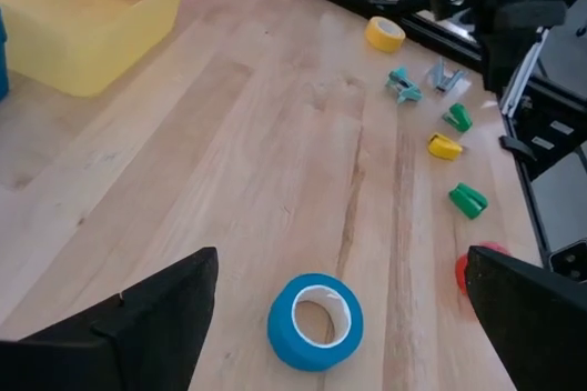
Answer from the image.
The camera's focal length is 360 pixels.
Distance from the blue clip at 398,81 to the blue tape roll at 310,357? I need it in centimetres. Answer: About 39.4cm.
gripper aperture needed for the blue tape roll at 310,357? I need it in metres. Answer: About 0.065m.
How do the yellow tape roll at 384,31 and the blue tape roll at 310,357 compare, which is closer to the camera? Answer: The blue tape roll.
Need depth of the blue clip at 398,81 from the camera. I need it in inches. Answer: About 19.4in.
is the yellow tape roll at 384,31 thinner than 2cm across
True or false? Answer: False.
